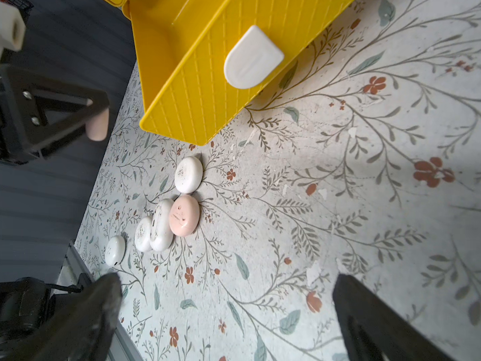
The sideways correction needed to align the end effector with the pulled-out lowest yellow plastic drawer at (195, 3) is 45 millimetres left.
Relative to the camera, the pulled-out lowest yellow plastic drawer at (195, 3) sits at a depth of 287 millimetres.
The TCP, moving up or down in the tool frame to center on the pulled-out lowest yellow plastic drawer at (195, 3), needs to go 122 millimetres up.
